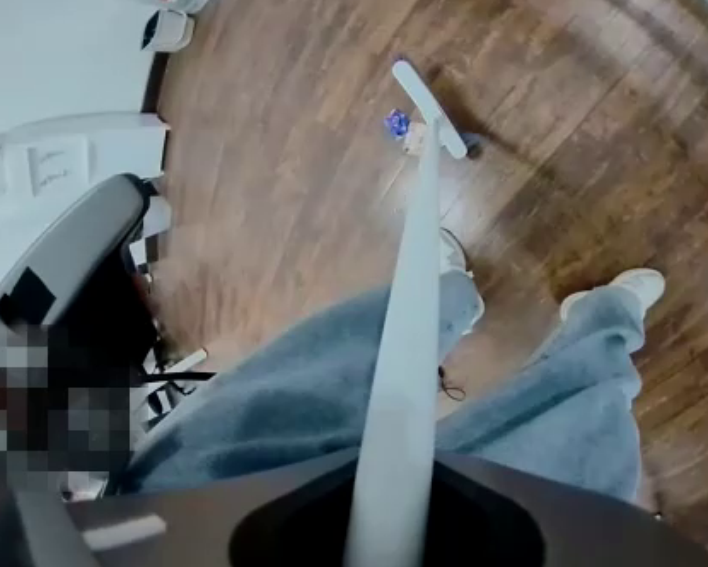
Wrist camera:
closer one (point (309, 163), point (200, 227)) ... point (309, 163)
point (266, 171) rearward offset from point (485, 274) ... 30.9 centimeters
direct distance point (200, 227)–point (210, 229) ... 10.9 centimeters
point (210, 229) z-depth ... 124.7 centimeters
point (412, 359) distance from lens ... 9.7 centimeters
distance camera to point (396, 468) ... 7.1 centimeters
Euclidean distance point (396, 468) to point (485, 274) ... 63.4 centimeters
